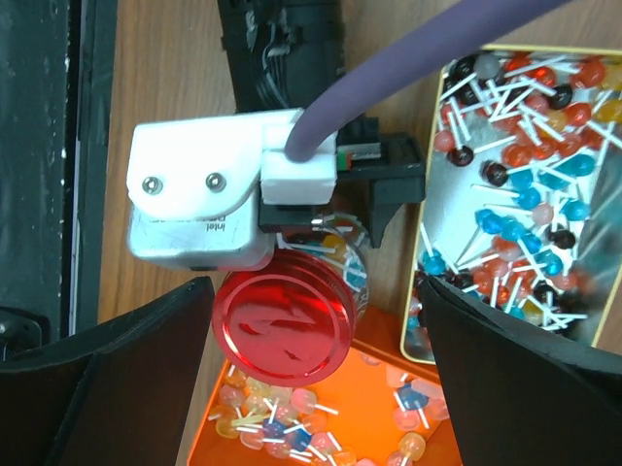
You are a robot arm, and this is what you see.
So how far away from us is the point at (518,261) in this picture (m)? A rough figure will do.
0.26 metres
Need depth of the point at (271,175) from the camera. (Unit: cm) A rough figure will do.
9 centimetres
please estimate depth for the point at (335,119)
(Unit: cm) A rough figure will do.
8 centimetres
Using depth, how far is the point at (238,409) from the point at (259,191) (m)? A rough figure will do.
0.29 metres
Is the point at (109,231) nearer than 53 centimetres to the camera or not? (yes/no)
Yes
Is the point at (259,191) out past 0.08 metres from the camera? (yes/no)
Yes
